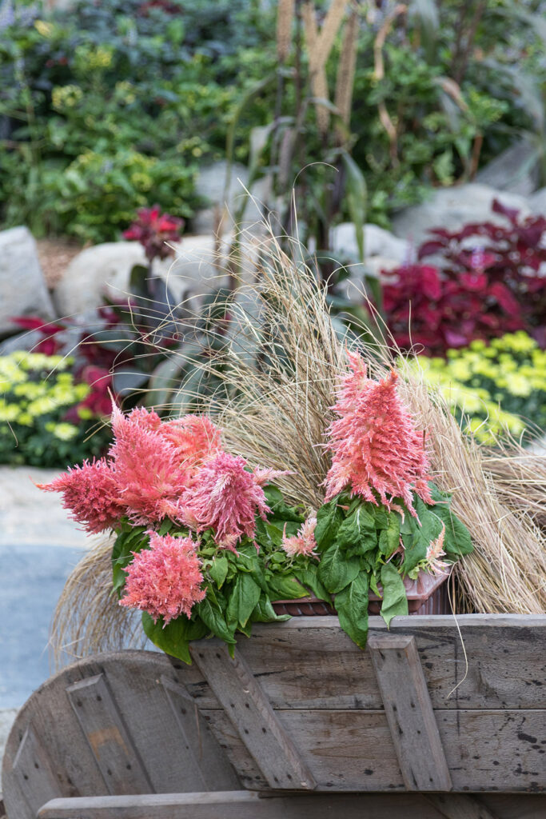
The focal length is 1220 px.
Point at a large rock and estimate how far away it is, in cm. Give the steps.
Pixel: (118, 265)
Edge pixels: (55, 288), (215, 257)
Size in pixels = √((215 - 55)² + (288 - 257)²) = 163 px
Physical size ≈ 59.4 cm
Depth = focal length × physical size / size in pixels = 1220 × 59.4 / 163 = 444.6 cm
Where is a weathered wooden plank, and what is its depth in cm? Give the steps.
Pixel: (408, 713)
Edge pixels: (387, 634), (432, 789)
Size in pixels = √((432 - 387)² + (789 - 634)²) = 161 px
Physical size ≈ 21.9 cm
Depth = focal length × physical size / size in pixels = 1220 × 21.9 / 161 = 166.0 cm
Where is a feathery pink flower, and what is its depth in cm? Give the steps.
Pixel: (376, 442)
Edge pixels: (351, 355), (415, 516)
Size in pixels = √((415 - 351)² + (516 - 355)²) = 173 px
Physical size ≈ 23.3 cm
Depth = focal length × physical size / size in pixels = 1220 × 23.3 / 173 = 164.3 cm
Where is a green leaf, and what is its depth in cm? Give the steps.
Pixel: (354, 609)
Edge pixels: (354, 642), (360, 572)
Size in pixels = √((360 - 354)² + (642 - 572)²) = 70 px
Physical size ≈ 9.5 cm
Depth = focal length × physical size / size in pixels = 1220 × 9.5 / 70 = 165.6 cm
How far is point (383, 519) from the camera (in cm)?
166.3
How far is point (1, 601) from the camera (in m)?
2.854
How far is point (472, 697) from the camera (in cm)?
165.0
